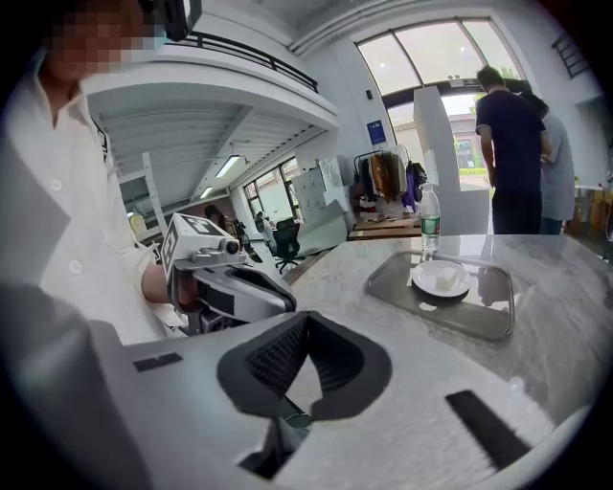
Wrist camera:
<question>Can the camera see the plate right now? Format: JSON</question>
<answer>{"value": true}</answer>
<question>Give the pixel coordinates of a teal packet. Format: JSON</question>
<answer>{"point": null}</answer>
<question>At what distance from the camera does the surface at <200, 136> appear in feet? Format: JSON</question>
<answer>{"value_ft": 6.1}</answer>
